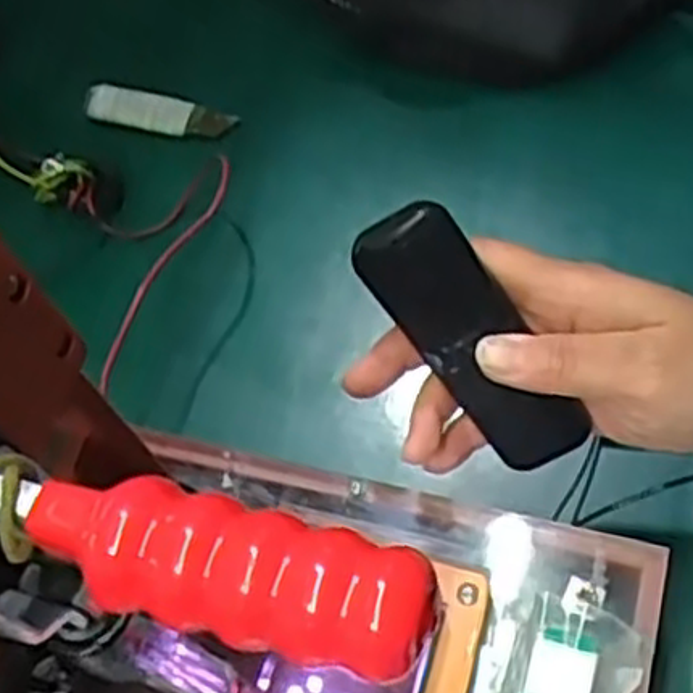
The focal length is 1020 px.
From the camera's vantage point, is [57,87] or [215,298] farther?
[57,87]

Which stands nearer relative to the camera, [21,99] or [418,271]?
[418,271]

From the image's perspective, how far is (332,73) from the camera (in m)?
0.586

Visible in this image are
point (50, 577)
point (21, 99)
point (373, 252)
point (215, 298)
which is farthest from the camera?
point (21, 99)

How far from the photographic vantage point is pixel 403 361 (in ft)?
1.183

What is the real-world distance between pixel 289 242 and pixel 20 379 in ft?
1.027

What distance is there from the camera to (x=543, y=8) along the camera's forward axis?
0.552 metres

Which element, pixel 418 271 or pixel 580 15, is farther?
pixel 580 15

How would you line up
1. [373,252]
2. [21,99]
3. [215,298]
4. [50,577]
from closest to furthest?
[50,577] → [373,252] → [215,298] → [21,99]

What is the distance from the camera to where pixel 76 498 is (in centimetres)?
16.4

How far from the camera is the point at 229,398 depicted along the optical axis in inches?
20.63

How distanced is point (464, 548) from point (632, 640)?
70 millimetres

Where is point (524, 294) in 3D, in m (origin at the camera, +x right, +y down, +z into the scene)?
(0.061, -0.018, 0.348)

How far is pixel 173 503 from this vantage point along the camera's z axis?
16.2 centimetres

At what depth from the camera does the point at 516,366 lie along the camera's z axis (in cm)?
34.5

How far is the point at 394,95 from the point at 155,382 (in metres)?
0.213

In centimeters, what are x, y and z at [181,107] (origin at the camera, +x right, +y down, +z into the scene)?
(-9.5, -13.9, 59.7)

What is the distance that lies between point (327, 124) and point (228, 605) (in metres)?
0.458

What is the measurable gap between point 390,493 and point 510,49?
0.968ft

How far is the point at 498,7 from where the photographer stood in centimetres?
55.6

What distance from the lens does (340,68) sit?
23.04 inches

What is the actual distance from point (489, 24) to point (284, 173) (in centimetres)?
14.3

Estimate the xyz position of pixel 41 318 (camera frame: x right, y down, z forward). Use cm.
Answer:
(-7.3, -0.7, 25.8)
